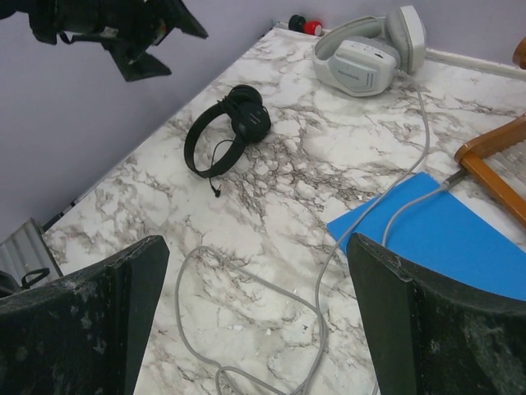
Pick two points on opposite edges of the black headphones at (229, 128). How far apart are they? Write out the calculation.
Actual span: about 18.2 cm
Opposite edges: (187, 166), (262, 100)
Apparent span = sqrt((262 - 187)^2 + (166 - 100)^2) = 100 px
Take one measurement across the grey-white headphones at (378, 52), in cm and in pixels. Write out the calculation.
Actual span: about 18.3 cm
Opposite edges: (316, 72), (425, 38)
Apparent span = sqrt((425 - 316)^2 + (72 - 38)^2) = 114 px
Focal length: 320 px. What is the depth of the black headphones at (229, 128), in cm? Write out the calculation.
Depth = focal length * actual span / apparent span = 320 * 18.2 / 100 = 58.2 cm
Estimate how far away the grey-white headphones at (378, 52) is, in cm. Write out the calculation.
Depth = focal length * actual span / apparent span = 320 * 18.3 / 114 = 51.4 cm
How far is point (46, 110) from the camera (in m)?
0.593
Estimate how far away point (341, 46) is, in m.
0.519
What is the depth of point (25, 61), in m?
0.541
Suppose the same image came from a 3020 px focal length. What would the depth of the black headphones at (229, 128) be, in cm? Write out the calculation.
Depth = focal length * actual span / apparent span = 3020 * 18.2 / 100 = 549.6 cm
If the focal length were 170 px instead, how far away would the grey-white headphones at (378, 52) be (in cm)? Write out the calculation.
Depth = focal length * actual span / apparent span = 170 * 18.3 / 114 = 27.3 cm
